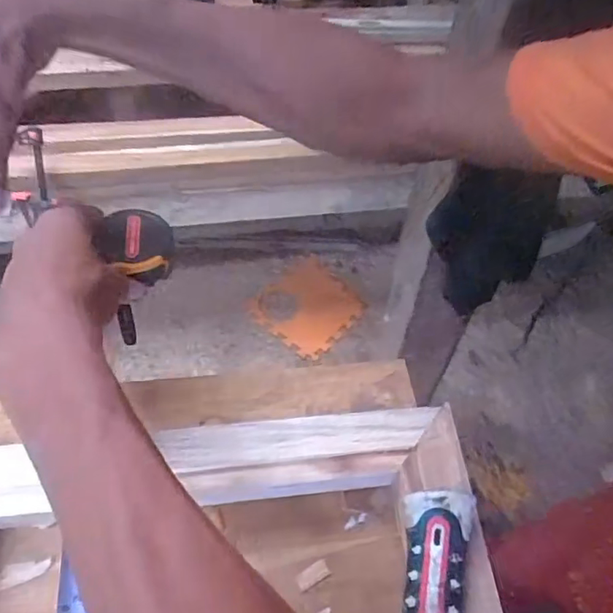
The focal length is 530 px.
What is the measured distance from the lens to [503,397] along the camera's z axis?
163.9 cm

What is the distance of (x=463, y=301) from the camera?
61.3 centimetres

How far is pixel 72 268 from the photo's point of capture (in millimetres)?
281

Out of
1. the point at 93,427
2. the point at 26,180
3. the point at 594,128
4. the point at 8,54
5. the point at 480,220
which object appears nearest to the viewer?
the point at 93,427

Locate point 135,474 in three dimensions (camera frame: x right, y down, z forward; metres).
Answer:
(-0.069, 0.067, 0.213)

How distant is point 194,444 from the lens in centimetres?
32.8

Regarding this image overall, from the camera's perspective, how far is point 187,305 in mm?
1667

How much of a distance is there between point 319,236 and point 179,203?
53.0 cm

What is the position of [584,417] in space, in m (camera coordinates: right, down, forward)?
(0.838, 0.335, 1.600)

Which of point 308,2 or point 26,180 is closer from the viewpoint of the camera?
point 26,180

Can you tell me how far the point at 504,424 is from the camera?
5.262 ft

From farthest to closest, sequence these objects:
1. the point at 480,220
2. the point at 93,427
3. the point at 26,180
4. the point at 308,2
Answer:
1. the point at 308,2
2. the point at 26,180
3. the point at 480,220
4. the point at 93,427

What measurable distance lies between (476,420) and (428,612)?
143.1cm

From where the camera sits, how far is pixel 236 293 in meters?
1.696

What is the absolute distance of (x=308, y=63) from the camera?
340 millimetres

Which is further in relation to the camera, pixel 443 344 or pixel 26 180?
pixel 26 180

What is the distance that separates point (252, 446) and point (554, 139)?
0.811ft

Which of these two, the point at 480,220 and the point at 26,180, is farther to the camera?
the point at 26,180

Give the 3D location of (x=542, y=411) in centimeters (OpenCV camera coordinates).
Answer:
(72.1, 32.2, 162.2)

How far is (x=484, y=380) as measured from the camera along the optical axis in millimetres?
1823

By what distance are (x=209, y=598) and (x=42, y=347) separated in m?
0.133

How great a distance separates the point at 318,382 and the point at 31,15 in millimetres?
297

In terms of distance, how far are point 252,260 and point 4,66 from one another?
4.689ft
